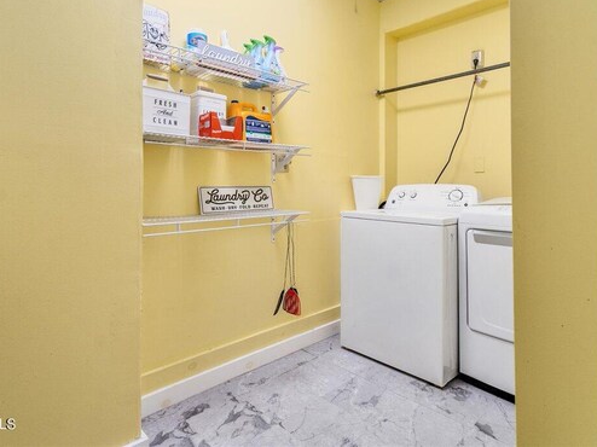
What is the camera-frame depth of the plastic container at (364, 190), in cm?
247.5
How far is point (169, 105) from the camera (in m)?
1.46
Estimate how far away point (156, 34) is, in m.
1.47
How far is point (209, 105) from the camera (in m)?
1.64
